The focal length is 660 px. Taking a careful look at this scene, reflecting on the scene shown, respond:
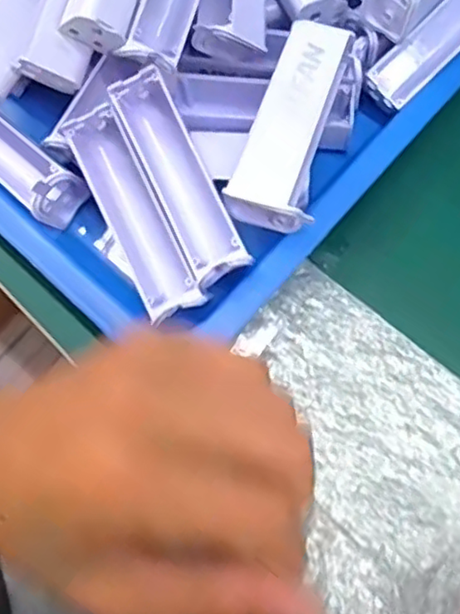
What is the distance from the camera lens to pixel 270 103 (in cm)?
30.3

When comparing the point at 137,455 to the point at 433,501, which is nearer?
the point at 137,455

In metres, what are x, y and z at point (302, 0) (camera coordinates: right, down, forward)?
(0.037, -0.158, 0.325)

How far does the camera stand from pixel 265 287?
305 mm

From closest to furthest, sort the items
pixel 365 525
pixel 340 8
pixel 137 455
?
pixel 137 455 < pixel 365 525 < pixel 340 8

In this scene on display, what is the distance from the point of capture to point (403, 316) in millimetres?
349

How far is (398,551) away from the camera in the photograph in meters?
0.30

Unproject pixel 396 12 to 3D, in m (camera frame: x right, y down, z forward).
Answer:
(0.083, -0.147, 0.313)

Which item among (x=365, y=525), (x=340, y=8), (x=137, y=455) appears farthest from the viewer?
(x=340, y=8)

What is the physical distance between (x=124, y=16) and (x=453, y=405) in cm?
23.7

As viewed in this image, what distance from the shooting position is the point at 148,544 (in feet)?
0.67

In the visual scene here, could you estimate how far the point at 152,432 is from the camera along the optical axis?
0.20m

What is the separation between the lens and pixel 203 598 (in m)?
0.21

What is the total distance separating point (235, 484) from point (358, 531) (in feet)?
0.38

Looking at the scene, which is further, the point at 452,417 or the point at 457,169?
the point at 457,169

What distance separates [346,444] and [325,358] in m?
0.04

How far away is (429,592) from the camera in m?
0.29

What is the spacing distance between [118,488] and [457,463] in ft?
0.56

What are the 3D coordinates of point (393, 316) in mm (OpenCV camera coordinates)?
(86, 5, 347)

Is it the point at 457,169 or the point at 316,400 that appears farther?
the point at 457,169

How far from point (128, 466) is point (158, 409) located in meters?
0.02

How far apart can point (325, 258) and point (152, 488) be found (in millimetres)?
169

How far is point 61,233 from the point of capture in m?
0.35
